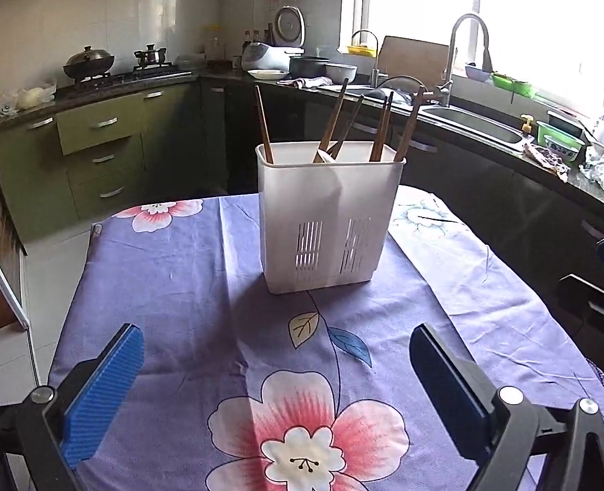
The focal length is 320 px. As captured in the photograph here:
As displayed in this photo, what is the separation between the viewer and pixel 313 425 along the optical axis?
241 mm

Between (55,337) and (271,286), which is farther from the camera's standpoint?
(55,337)

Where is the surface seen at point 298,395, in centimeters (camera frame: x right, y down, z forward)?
(-0.1, 13.2, 26.4)

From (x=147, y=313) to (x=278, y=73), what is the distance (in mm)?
1376

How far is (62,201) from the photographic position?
1.427 m

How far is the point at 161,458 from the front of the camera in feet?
0.649

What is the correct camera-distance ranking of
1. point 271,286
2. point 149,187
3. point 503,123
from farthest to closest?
point 149,187 → point 503,123 → point 271,286

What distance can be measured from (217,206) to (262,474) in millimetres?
417

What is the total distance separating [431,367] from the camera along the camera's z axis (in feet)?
0.311

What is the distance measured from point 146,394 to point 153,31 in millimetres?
2391

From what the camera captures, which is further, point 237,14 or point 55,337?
point 237,14

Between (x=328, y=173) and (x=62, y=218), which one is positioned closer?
(x=328, y=173)

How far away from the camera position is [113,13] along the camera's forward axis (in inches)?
57.42

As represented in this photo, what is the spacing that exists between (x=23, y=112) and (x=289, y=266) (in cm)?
172.1

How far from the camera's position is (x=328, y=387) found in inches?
10.76

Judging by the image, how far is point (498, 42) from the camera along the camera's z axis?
3.452ft

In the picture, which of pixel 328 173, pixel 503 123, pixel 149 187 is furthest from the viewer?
pixel 149 187

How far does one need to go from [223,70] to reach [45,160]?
117.3cm

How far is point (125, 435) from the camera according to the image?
0.679 ft

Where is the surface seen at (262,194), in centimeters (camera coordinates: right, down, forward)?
(-3.8, -4.9, 30.6)

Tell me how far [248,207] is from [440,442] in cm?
43.3

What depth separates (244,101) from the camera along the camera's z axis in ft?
4.751

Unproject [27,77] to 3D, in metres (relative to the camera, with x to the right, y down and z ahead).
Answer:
(-1.693, -1.054, 1.254)
